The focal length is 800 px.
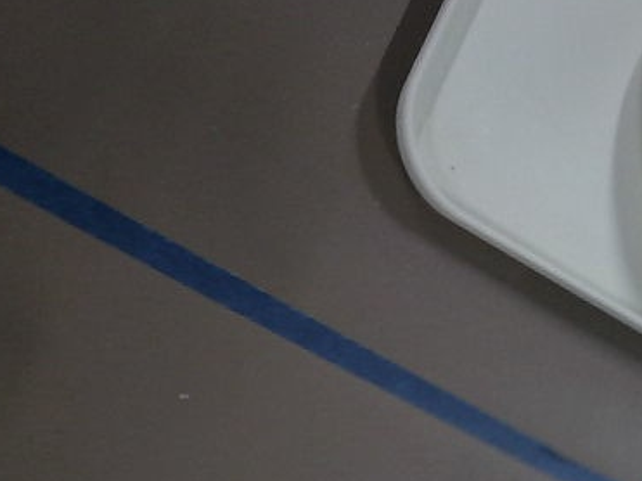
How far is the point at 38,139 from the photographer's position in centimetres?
23.6

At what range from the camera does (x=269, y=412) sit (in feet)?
0.82

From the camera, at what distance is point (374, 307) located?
26.6 cm

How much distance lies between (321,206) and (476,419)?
0.09m

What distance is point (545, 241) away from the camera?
285mm

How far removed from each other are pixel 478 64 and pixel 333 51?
5.2 centimetres

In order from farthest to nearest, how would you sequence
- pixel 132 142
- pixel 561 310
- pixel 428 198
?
pixel 561 310 > pixel 428 198 > pixel 132 142

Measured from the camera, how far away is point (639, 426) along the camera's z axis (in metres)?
0.30

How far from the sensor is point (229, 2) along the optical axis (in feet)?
0.85

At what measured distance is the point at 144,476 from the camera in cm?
23.6

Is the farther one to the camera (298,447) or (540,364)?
(540,364)

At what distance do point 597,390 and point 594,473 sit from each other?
0.03 metres

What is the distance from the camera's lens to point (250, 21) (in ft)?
0.85

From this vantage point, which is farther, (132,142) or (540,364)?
(540,364)

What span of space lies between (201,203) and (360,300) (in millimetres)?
60

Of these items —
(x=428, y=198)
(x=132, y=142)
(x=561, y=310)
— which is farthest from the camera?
(x=561, y=310)

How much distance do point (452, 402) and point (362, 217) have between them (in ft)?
0.23

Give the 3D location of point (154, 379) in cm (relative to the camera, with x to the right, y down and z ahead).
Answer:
(-4.9, 4.1, 24.0)

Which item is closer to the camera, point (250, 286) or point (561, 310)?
point (250, 286)

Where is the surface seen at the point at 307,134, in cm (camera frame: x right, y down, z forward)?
(-0.4, -3.4, 26.4)

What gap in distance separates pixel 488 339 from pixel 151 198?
124 millimetres

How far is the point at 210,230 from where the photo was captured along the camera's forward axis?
0.25 metres

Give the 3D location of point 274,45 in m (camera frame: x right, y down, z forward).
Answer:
(-0.015, -0.062, 0.263)
